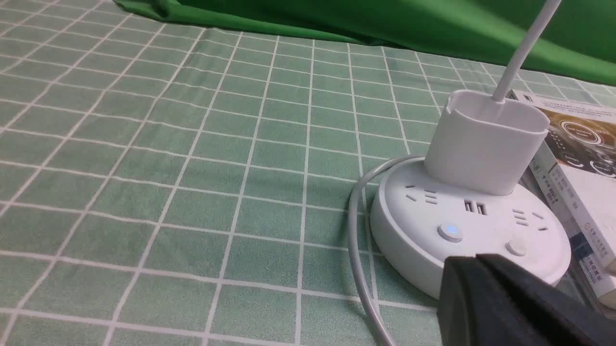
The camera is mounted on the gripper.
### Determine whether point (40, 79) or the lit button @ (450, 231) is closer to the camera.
the lit button @ (450, 231)

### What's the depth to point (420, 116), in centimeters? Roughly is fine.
49 centimeters

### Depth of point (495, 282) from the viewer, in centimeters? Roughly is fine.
10 centimeters

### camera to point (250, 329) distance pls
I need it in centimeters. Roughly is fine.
25 centimeters

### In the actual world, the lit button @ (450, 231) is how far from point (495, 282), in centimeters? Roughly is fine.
19 centimeters

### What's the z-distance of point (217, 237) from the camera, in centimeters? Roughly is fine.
30 centimeters

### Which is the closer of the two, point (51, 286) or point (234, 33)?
point (51, 286)

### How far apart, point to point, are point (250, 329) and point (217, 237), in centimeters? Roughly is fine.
8 centimeters

